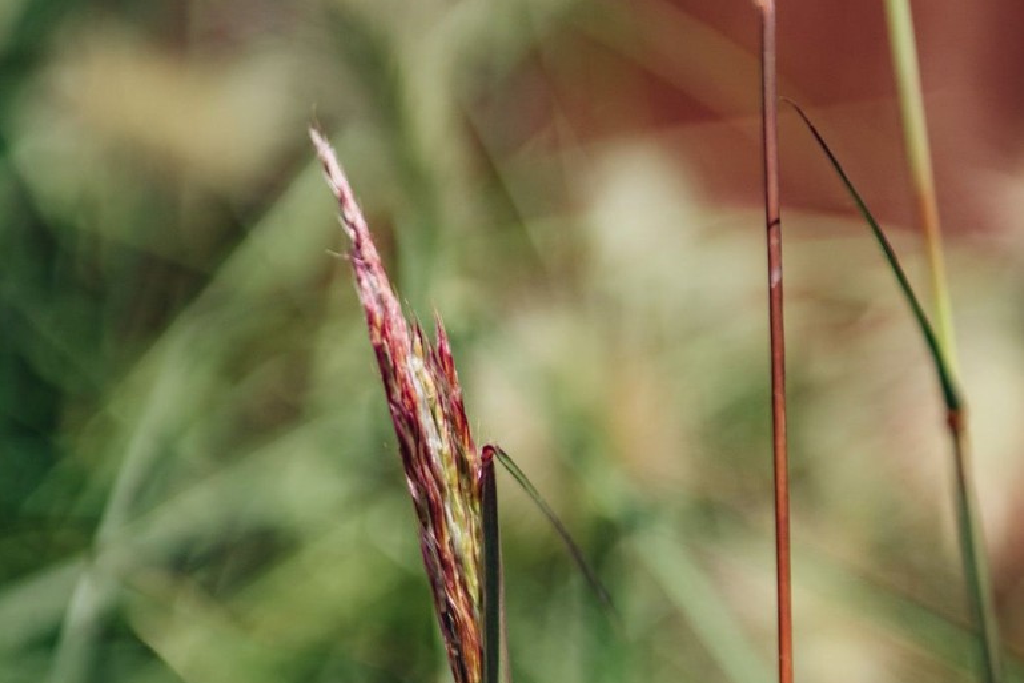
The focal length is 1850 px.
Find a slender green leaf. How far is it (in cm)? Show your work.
Pixel: (561, 533)
Edge pixels: (498, 445), (619, 626)
Size in pixels = √((619 − 498)² + (626 − 445)²) = 218 px
Actual size ≈ 4.0 cm
Distance from the camera = focal length × actual size / size in pixels = 1850 × 4.0 / 218 = 33.9 cm
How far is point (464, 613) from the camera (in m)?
0.315
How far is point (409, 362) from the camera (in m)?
0.315
